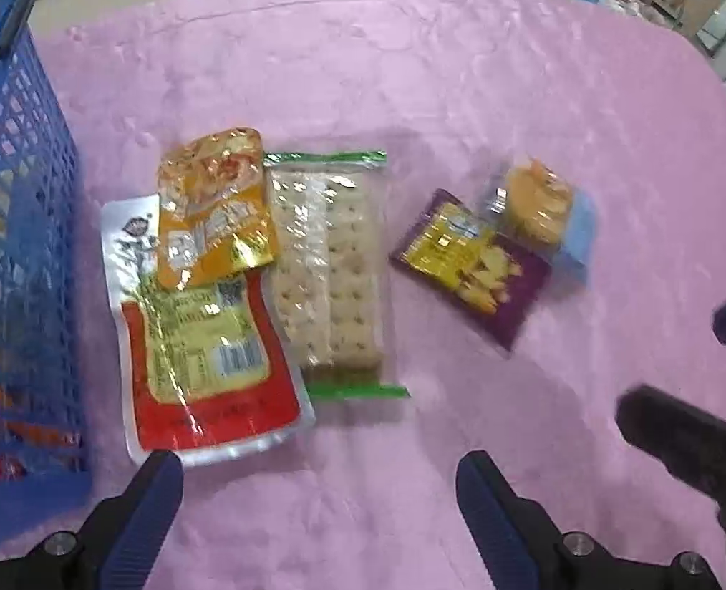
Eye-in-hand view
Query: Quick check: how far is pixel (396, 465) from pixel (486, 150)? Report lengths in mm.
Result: 192 mm
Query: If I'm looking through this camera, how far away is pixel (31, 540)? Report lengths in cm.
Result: 14.4 cm
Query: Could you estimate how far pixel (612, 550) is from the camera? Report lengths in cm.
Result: 18.7 cm
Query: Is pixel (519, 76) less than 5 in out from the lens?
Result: no
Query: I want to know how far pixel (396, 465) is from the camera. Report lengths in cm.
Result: 18.9 cm
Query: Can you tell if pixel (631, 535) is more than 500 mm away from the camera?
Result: no
